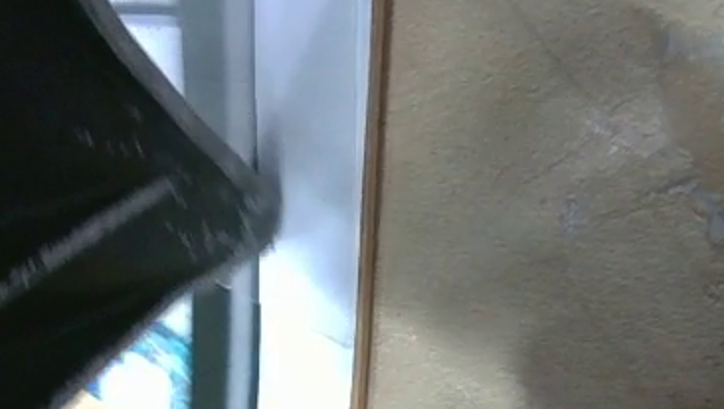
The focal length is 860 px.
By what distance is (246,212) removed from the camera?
0.157 m

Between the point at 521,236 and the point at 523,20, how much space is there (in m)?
0.034

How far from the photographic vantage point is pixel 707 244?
0.399 ft

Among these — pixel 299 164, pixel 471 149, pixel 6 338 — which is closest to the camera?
pixel 6 338

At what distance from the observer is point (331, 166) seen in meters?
0.158

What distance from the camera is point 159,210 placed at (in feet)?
0.451

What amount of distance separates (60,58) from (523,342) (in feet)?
0.285

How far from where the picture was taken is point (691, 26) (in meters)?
0.114

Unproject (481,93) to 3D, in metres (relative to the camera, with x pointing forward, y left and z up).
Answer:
(0.137, -0.019, 0.017)

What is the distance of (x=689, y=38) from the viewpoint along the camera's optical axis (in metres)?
0.115

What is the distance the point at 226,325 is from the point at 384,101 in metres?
0.074

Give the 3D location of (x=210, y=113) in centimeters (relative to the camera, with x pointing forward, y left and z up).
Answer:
(17.5, 3.0, 1.8)

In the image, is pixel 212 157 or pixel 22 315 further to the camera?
pixel 212 157

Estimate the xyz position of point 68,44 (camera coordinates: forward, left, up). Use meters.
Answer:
(0.111, 0.037, 0.020)

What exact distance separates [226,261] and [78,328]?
35 millimetres

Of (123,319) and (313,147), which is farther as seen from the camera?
(313,147)

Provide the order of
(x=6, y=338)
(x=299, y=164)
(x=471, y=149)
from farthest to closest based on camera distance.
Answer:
(x=299, y=164), (x=471, y=149), (x=6, y=338)

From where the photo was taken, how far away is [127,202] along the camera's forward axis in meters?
0.130

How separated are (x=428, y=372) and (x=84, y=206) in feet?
0.245

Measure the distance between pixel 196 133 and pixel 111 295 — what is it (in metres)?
0.029

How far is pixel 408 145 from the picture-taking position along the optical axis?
0.150m

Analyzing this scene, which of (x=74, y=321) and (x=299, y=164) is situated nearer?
(x=74, y=321)

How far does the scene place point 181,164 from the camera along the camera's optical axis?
5.44 inches
